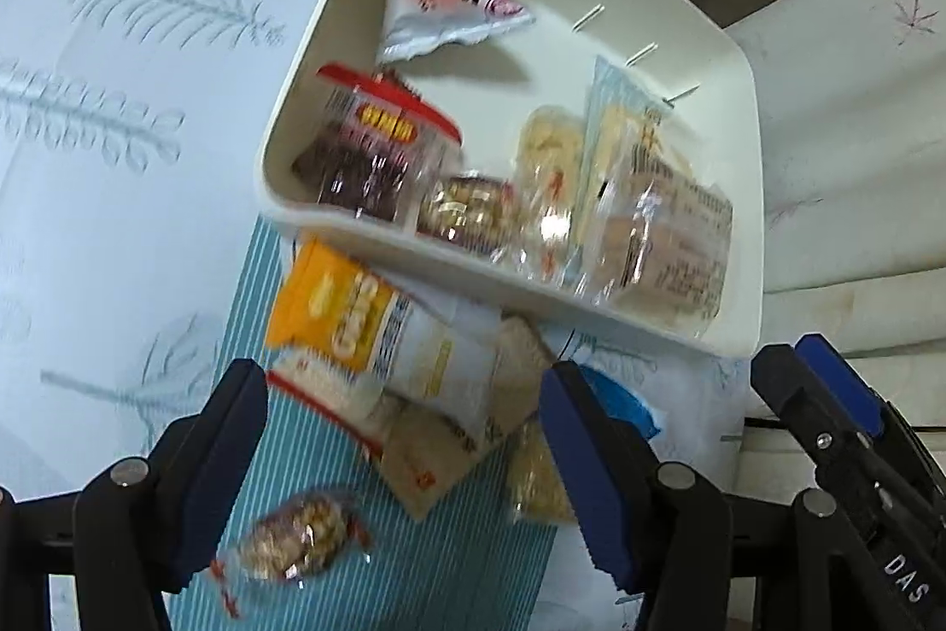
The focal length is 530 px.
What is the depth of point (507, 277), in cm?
21.5
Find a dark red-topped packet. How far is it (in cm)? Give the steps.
Pixel: (370, 153)
Edge pixels: (315, 130), (453, 171)
Apparent size = √((453 - 315)² + (171 - 130)²) = 144 px
Physical size ≈ 7.7 cm
Depth = focal length × physical size / apparent size = 530 × 7.7 / 144 = 28.3 cm
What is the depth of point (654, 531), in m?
0.064
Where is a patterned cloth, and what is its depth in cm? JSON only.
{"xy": [0, 189], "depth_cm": 21.3}
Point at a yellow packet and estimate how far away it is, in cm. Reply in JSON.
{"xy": [353, 322], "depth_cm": 23.0}
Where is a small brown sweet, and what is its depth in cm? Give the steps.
Pixel: (470, 208)
Edge pixels: (430, 195), (512, 226)
Apparent size = √((512 - 430)² + (226 - 195)²) = 88 px
Physical size ≈ 4.8 cm
Depth = focal length × physical size / apparent size = 530 × 4.8 / 88 = 28.9 cm
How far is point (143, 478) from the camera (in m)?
0.069
